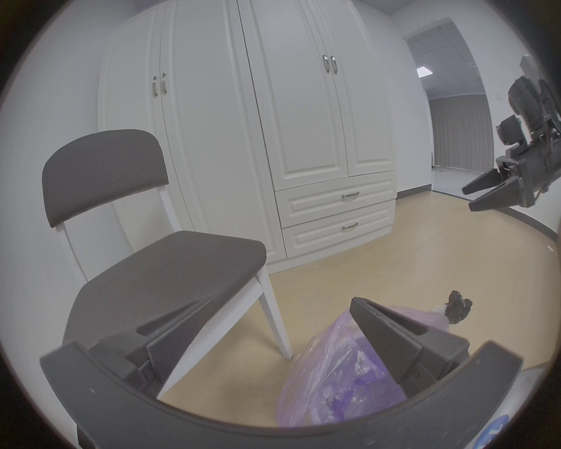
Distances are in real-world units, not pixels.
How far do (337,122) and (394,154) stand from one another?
45.1cm

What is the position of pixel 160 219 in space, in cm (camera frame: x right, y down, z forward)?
(-55.7, -2.5, 59.1)

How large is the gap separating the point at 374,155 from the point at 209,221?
93.0cm

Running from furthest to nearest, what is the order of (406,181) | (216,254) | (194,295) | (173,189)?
(406,181), (173,189), (216,254), (194,295)

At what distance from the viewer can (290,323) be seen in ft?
1.731

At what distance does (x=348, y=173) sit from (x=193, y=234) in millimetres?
742

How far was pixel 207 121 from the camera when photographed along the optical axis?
50.9cm

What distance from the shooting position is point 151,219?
0.577 m

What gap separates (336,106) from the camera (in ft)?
1.942

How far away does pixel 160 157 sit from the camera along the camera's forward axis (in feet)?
1.230

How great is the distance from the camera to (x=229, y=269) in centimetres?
19.7

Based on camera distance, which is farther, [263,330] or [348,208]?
[348,208]

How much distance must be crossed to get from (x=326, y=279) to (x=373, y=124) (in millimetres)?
871

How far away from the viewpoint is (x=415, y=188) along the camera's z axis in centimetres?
157.0

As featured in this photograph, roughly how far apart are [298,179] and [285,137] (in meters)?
0.196

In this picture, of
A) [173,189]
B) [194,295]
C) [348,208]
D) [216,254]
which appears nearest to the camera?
[194,295]

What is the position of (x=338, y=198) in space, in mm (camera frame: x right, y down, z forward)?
(300, -136, 747)

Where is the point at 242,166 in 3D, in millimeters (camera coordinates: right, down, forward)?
(-158, -247, 607)

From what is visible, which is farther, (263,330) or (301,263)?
(301,263)

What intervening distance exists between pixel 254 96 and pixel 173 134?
1.227ft

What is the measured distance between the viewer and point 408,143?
1321 mm

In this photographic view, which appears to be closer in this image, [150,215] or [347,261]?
[150,215]

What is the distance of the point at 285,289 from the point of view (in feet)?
2.331
